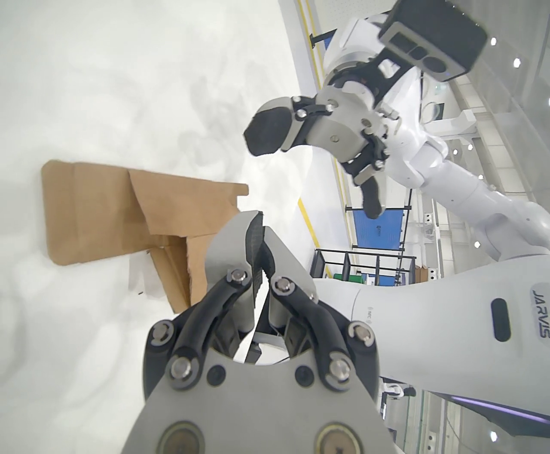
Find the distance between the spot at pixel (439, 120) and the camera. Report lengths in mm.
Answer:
approx. 4323 mm
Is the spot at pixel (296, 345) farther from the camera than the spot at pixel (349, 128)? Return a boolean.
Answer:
false
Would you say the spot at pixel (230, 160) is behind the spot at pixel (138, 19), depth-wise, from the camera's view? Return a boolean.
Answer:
true
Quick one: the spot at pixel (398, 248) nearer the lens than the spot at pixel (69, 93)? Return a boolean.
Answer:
false
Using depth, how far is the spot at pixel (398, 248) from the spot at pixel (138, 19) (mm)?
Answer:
approx. 4626 mm
